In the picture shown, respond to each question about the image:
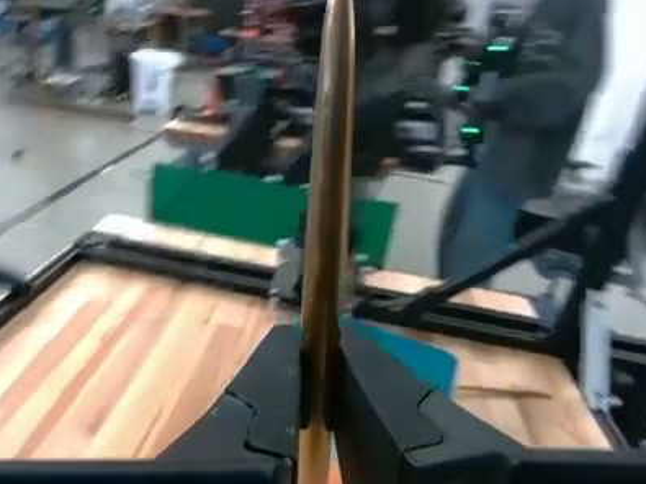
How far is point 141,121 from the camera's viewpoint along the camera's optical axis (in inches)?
205.02

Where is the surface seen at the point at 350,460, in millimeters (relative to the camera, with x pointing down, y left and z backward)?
(32, -4, -77)

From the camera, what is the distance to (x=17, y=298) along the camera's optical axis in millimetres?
641

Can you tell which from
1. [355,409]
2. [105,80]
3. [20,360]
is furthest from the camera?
[105,80]

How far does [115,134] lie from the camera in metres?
4.764

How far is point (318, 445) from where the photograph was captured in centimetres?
9.4

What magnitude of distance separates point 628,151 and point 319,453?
71.0 cm

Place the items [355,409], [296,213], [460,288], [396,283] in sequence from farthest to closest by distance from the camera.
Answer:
[296,213], [396,283], [460,288], [355,409]

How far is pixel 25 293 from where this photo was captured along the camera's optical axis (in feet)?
2.137

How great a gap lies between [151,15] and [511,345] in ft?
17.609

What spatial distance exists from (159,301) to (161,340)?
94mm

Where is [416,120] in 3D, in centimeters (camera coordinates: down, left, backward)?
(-7.7, -5.8, -34.6)

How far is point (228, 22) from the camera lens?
5053 mm

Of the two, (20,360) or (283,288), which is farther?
(283,288)

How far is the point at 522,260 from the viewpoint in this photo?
0.744 metres

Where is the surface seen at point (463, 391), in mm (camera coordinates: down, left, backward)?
(186, -172, -674)

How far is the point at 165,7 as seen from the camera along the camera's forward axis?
5.111 meters

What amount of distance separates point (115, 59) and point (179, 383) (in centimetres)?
551.3

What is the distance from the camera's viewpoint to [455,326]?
0.789m

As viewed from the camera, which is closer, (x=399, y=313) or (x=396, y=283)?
(x=399, y=313)

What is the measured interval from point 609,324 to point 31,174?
375.0 cm

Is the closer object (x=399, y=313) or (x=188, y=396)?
(x=188, y=396)

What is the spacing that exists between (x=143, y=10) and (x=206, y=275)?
520.7 cm
